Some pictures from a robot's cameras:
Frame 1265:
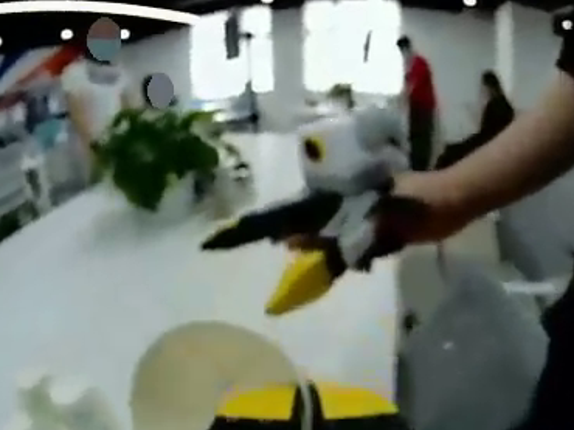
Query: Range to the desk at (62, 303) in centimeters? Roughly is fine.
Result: 53
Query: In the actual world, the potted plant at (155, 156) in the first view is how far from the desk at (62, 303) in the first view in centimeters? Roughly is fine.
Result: 39
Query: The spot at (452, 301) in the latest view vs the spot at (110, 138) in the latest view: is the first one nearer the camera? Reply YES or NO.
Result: YES
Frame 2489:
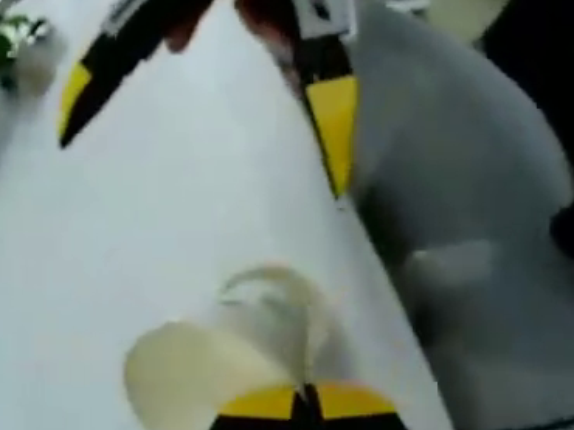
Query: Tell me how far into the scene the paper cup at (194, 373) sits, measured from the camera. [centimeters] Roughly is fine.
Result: 9
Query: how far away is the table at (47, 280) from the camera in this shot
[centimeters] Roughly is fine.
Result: 34
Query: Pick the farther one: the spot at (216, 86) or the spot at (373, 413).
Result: spot at (216, 86)
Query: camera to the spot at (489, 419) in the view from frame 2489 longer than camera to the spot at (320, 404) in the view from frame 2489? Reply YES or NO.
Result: YES
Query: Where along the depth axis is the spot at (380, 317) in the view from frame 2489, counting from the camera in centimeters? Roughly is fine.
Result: 28
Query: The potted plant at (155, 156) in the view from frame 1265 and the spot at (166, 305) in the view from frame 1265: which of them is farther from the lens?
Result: potted plant at (155, 156) in the view from frame 1265
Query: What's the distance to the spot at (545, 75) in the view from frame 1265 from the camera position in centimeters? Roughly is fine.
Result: 313
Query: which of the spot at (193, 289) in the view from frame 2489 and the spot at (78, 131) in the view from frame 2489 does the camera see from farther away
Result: spot at (193, 289) in the view from frame 2489
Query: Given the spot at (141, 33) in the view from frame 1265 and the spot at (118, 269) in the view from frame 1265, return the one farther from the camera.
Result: spot at (141, 33) in the view from frame 1265
